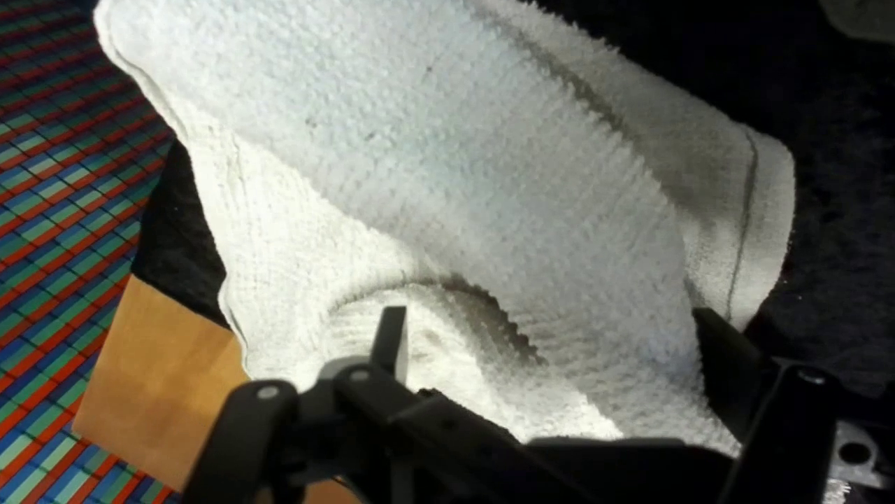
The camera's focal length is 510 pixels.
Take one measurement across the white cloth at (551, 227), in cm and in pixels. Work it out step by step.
Physical span ≈ 23.7 cm
Edges: (181, 143), (776, 278)
Apparent span = √((776 − 181)² + (278 − 143)²) = 610 px
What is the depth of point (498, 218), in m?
0.139
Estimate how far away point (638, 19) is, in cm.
15.2
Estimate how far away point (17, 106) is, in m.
0.844
